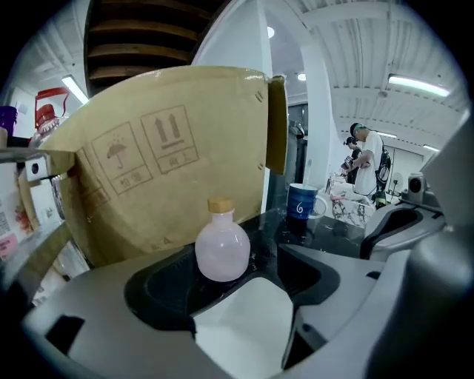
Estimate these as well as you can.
**For a two-finger grasp, how wide is the pink bottle, in millimeters?**
~68 mm

